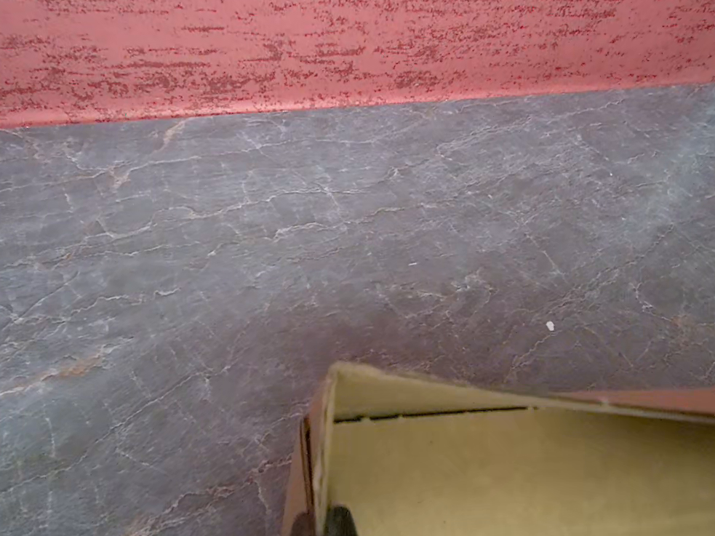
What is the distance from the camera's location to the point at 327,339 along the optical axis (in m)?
0.305

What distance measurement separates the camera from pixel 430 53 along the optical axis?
0.525 meters

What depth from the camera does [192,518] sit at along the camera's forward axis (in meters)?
0.227

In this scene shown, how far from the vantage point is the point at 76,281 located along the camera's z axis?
1.008 feet

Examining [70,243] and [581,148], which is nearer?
[70,243]

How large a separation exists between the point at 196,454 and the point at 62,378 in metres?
0.089

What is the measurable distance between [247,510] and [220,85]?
0.377 m

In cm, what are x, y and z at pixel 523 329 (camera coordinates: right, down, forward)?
(10.7, 3.8, 33.3)

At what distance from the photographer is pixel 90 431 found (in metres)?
0.246

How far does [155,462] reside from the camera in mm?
241

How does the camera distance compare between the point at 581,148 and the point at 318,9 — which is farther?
the point at 581,148

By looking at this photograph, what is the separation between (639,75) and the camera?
2.096 feet

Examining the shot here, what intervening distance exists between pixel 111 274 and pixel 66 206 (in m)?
0.081

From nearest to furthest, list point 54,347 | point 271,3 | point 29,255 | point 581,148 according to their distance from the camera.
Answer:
point 54,347, point 29,255, point 271,3, point 581,148

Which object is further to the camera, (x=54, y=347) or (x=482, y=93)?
(x=482, y=93)

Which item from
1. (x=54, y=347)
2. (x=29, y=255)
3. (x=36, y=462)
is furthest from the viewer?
(x=29, y=255)

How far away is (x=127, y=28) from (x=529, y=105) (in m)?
0.411

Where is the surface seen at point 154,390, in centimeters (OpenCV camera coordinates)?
(-11.3, 6.3, 26.6)

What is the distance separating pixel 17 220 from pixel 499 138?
1.387 ft

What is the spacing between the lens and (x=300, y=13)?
0.451m

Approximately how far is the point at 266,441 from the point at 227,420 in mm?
24

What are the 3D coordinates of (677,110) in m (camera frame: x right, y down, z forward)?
(0.359, -0.167, 0.581)

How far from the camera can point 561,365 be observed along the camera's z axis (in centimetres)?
31.8
